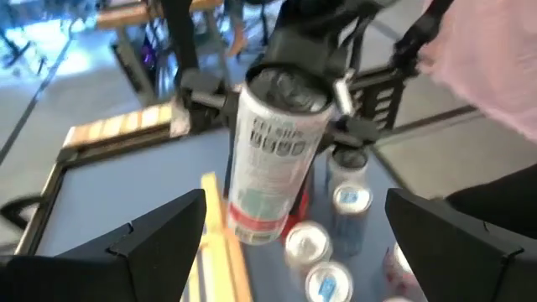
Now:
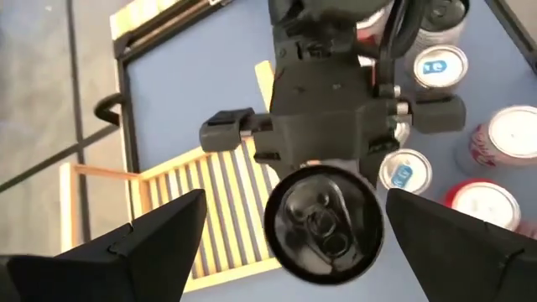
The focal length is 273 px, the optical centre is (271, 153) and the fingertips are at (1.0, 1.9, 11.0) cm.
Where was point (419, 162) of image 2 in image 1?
[342, 276]
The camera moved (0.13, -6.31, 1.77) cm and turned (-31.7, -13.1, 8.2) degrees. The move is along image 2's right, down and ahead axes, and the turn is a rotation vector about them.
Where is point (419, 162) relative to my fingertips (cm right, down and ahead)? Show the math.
In image 1: (342, 276)
Lens distortion: small
Corrected for the turn = (342, 276) rotated by (31.7, 13.1, -8.2) degrees = (413, 105)
Disparity in y = 105 - 162 = -57 px
Pixels from centre = 105 - 153 = -48 px
Depth = (focal length × move down - pixels from centre × move ahead) / disparity = (273 × (-6.31) - (-48) × 1.77) / (-57) = (-1722.63 - (-84.96)) / (-57) = -1637.67 / (-57) = 28.7 cm
Right of the camera ≈ 15.7 cm
Down from the camera ≈ 1.0 cm
From the fingertips = (right, down, depth) - fingertips = (15.7, 1.0, 28.7) - (1.0, 1.9, 11.0) = (14.7, -0.9, 17.7) cm
Between the fingers? no
